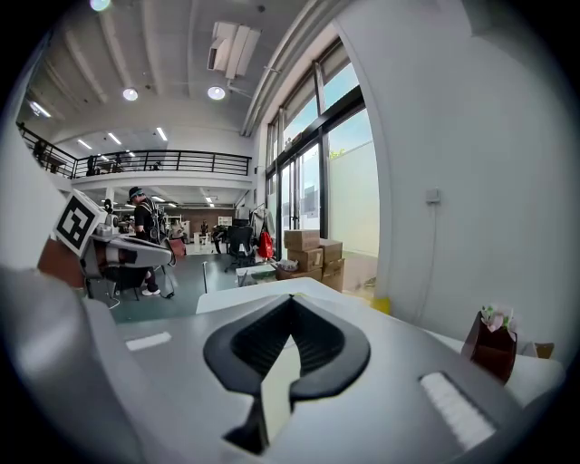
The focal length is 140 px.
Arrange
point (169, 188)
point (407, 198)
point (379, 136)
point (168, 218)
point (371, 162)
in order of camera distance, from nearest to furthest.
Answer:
point (407, 198) < point (379, 136) < point (371, 162) < point (169, 188) < point (168, 218)

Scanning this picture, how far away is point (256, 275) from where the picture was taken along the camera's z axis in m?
1.100

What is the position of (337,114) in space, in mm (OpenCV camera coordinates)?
(609, -1527, 1482)

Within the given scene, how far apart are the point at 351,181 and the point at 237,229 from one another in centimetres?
213.2

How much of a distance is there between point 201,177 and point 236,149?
1.714 meters

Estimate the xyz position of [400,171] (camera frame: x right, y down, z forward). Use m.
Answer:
(0.737, -0.384, 0.754)

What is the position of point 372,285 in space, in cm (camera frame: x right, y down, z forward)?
(81.5, 58.5, 122.5)

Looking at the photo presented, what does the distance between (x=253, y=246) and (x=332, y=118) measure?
2874 mm

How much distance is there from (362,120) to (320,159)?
0.795m

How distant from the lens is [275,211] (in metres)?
3.476

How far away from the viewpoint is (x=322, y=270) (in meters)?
1.224

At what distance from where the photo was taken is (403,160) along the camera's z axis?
0.720 m

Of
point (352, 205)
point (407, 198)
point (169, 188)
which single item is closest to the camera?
point (407, 198)

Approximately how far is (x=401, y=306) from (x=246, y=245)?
273.2cm

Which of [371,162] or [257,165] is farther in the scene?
[257,165]

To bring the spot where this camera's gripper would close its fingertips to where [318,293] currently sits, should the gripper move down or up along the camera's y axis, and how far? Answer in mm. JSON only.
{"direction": "down", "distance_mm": 247}

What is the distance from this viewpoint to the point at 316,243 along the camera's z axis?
4.073 ft

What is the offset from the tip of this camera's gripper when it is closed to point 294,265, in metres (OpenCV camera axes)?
(0.029, 0.258, 1.010)

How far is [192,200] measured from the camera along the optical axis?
5.164 m

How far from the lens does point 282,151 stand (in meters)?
2.910

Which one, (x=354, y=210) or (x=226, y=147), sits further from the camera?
(x=226, y=147)

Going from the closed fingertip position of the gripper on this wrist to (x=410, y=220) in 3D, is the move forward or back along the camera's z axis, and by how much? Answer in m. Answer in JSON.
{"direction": "forward", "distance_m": 0.609}

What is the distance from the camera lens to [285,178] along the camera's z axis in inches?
119.40

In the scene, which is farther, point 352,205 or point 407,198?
point 352,205

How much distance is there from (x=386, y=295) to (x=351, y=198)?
1073 millimetres

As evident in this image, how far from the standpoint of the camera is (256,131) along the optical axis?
4428 millimetres

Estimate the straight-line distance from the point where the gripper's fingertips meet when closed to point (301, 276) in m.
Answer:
1.001
